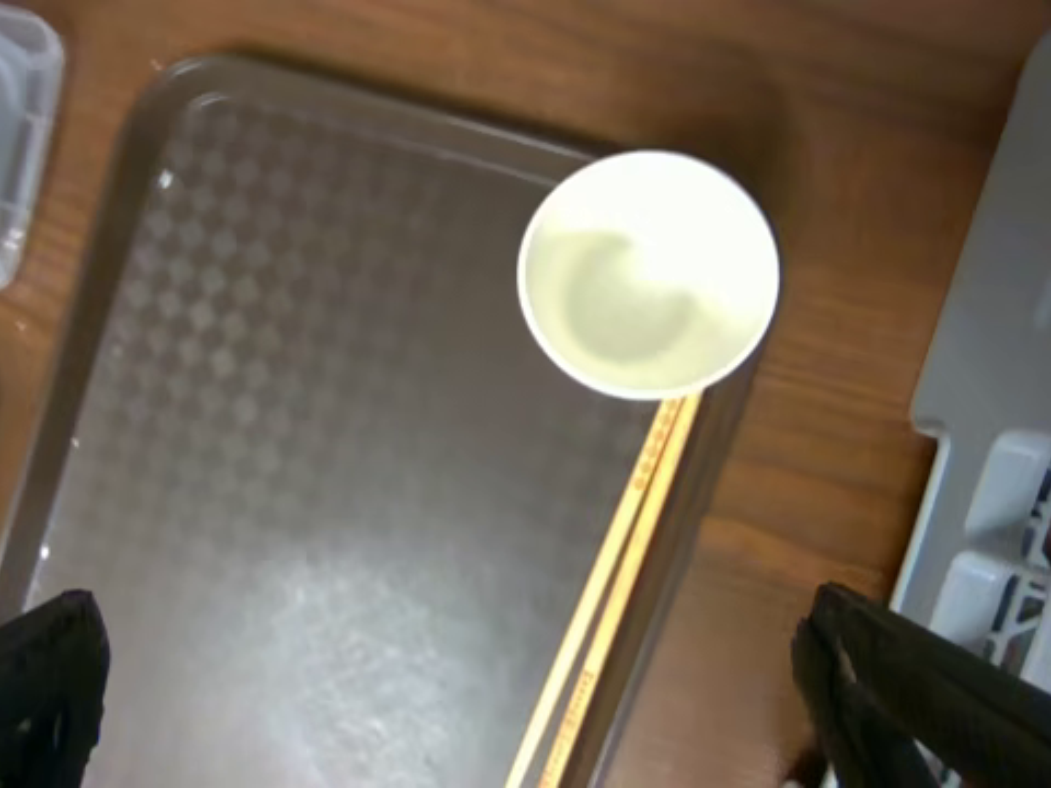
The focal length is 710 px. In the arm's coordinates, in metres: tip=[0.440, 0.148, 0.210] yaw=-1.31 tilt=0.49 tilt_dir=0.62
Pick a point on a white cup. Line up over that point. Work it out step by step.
White cup: pixel (649, 250)
Spot straight below the gripper: (536, 482)
Offset right in the image ≈ 0.041 m
Offset up in the image ≈ 0.084 m
Image right, in the arm's axes = (cos(yaw), sin(yaw)) = (cos(-1.31), sin(-1.31)) = (0.258, -0.966)
Image up, in the arm's axes = (-sin(yaw), cos(yaw)) = (0.966, 0.258)
Move = offset right × image right + offset up × image up = 0.041 × (0.258, -0.966) + 0.084 × (0.966, 0.258) = (0.092, -0.018) m
Goal = tip + move = (0.440, 0.148) + (0.092, -0.018) = (0.532, 0.130) m
Length of the move = √(0.092² + (-0.018)²) = 0.094 m
Already lined up (within 0.02 m)? 0.094 ≥ 0.02, so no
